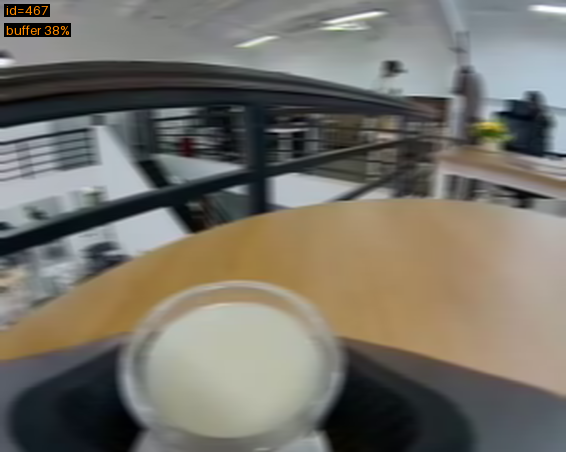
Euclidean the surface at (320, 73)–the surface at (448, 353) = 7.23 meters
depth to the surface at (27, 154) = 3.80 meters
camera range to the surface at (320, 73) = 6.18 meters
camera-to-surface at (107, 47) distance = 4.17 meters
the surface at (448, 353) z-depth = 0.16 meters
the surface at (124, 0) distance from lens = 3.75 meters
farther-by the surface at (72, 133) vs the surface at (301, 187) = 0.99 meters
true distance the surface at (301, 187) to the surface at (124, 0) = 5.36 meters
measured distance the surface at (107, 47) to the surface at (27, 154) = 2.90 meters
